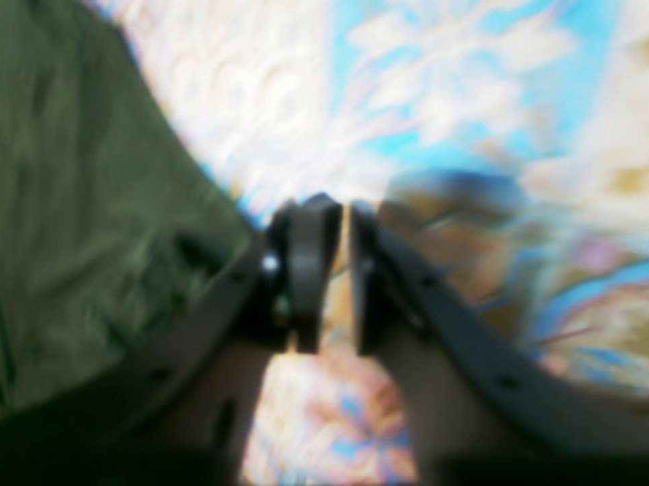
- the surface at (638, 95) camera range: 0.097 meters.
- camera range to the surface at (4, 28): 0.248 meters.
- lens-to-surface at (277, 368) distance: 0.202 meters.
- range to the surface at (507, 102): 0.113 meters.
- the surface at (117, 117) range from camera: 0.199 meters.
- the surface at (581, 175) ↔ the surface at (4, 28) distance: 0.346 meters.
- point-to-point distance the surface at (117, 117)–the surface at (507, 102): 0.189 meters.
